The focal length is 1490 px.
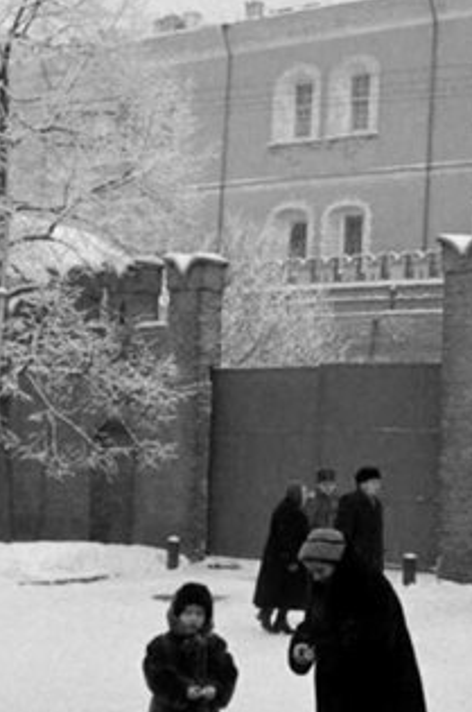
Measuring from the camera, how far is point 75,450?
23976mm

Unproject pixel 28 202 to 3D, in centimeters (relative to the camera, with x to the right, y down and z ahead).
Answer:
(-342, -252, 2506)

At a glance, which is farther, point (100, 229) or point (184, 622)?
point (100, 229)

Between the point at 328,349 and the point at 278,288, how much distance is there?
2034 mm

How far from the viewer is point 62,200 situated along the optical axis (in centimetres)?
2529

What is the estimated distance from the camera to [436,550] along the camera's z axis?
19.9 m

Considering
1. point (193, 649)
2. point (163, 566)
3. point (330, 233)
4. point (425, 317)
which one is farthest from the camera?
point (330, 233)

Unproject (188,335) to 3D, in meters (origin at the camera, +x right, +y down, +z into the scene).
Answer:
(-0.72, -0.30, 22.73)

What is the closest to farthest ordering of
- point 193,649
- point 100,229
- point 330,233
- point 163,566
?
1. point 193,649
2. point 163,566
3. point 100,229
4. point 330,233

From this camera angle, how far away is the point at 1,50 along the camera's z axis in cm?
2524

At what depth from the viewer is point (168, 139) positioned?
1027 inches

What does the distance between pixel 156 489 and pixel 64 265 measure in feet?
15.4

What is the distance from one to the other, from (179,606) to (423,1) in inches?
1429

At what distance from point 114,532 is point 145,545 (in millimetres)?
895

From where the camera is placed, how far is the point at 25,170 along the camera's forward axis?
25.3 m

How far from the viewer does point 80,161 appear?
2501 centimetres

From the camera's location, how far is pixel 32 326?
24.5 metres

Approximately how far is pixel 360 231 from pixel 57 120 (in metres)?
18.2

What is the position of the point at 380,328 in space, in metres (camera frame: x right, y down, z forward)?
(3.25, -0.61, 33.52)

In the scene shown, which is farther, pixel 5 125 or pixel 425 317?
pixel 425 317

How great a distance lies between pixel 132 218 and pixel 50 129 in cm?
198

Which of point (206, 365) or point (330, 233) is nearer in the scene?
point (206, 365)

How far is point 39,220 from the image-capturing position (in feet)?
83.4
